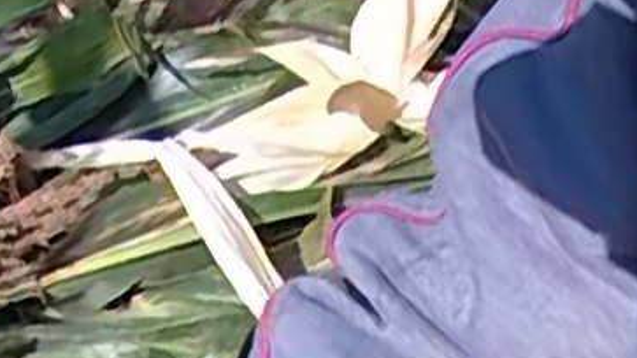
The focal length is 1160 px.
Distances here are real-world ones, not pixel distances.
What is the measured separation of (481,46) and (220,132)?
77.0cm

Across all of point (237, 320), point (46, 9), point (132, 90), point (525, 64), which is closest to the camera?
point (525, 64)

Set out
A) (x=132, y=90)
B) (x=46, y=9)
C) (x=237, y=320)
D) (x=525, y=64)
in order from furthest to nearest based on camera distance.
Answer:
1. (x=46, y=9)
2. (x=132, y=90)
3. (x=237, y=320)
4. (x=525, y=64)

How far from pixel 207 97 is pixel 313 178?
20.9 centimetres

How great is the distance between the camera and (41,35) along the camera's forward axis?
1297 mm

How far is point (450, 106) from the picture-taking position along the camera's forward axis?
345 millimetres

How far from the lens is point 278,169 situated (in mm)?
1042

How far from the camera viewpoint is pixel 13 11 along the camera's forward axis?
1263 mm

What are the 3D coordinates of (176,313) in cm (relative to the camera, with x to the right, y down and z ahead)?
(-12.4, 11.8, 101.0)

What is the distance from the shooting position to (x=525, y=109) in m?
0.328

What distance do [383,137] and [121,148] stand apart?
0.801 ft

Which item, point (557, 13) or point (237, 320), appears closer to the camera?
point (557, 13)

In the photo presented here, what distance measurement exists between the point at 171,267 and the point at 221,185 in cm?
8.8

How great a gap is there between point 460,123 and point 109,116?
0.882 m

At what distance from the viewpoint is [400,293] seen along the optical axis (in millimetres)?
367

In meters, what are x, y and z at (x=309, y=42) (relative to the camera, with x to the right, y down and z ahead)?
(-0.009, -0.139, 1.183)

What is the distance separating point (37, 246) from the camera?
0.981 m

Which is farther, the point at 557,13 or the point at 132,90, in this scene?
the point at 132,90

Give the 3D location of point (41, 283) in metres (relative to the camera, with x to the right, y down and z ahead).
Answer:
(-0.239, 0.090, 0.981)

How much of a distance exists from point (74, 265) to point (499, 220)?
714 mm

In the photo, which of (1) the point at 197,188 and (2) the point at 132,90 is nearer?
(1) the point at 197,188

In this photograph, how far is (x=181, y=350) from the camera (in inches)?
38.34

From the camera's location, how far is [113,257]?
3.334ft
